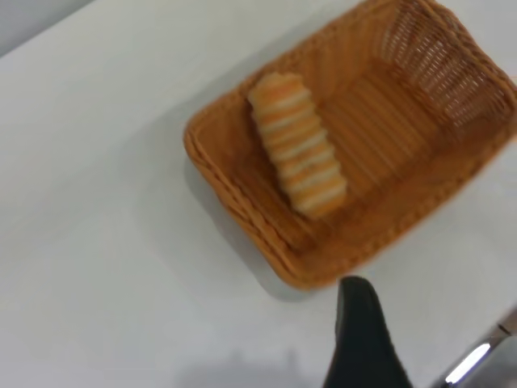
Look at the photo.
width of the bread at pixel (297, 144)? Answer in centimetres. Roughly 6.1 cm.
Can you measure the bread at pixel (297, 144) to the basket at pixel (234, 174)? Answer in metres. I get 0.098 m.
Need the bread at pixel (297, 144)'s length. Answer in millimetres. 146 mm, roughly.
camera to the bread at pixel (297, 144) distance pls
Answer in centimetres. That's 47.1 cm.
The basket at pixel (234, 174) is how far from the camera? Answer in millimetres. The depth is 540 mm.
